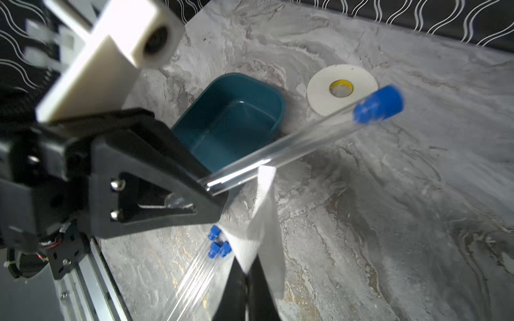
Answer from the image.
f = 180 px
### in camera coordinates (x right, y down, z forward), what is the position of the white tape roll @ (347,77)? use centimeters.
(19.1, -14.5, 35.0)

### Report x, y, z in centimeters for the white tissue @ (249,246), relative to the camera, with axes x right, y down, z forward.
(0.0, 3.9, 8.5)

